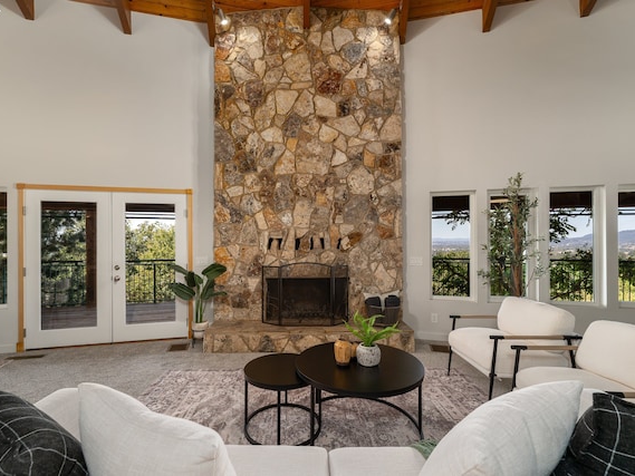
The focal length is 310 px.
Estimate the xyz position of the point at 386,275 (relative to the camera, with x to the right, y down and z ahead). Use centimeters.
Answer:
(98, 54, 449)

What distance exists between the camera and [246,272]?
4470 millimetres

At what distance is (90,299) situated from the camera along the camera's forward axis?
4130mm

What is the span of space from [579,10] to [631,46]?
79 centimetres

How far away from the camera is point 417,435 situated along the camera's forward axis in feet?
7.38

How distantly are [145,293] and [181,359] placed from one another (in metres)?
1.26

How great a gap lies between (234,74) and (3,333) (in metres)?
4.61

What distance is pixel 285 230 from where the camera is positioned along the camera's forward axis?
451 cm

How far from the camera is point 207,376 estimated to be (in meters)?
3.16

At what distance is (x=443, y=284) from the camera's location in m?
4.67

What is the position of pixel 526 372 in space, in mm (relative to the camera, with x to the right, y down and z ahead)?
(1520, 986, 2334)

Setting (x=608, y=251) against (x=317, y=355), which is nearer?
(x=317, y=355)

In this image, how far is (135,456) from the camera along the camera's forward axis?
78 centimetres

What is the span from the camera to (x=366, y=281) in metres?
4.50

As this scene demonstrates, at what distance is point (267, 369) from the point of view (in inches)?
89.7

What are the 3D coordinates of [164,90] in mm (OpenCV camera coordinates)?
(-2211, -2125, 4415)

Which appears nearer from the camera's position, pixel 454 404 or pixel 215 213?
pixel 454 404

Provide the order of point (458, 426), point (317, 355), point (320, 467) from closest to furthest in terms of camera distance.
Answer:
point (458, 426), point (320, 467), point (317, 355)

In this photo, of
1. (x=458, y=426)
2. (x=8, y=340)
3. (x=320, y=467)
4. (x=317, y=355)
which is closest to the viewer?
(x=458, y=426)

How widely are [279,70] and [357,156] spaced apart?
1702mm

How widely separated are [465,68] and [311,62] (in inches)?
86.7

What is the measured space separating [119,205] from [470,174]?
16.1 feet

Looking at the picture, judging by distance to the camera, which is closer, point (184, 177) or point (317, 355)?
point (317, 355)
